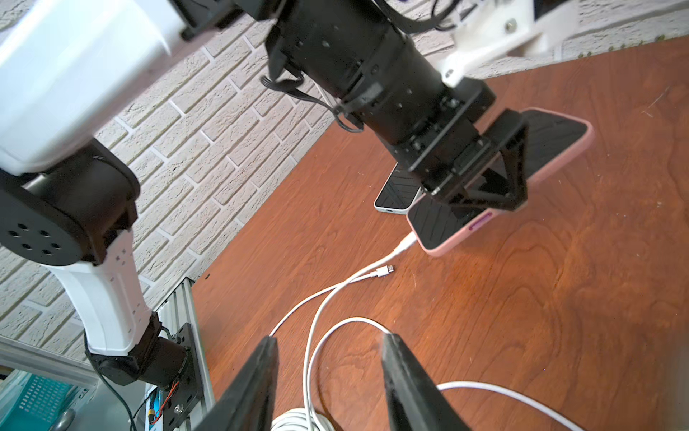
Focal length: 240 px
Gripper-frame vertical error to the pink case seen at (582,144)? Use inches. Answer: It's 1.9in up in the gripper's frame.
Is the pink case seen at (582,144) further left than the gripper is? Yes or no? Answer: No.
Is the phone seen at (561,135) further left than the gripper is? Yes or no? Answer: No.
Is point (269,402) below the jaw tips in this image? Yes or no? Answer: Yes.
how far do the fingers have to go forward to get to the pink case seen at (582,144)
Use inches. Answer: Around 5.0in to go.
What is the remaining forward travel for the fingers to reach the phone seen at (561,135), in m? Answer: 0.143m along the approach axis.
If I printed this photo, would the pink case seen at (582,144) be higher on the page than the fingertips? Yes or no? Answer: Yes.
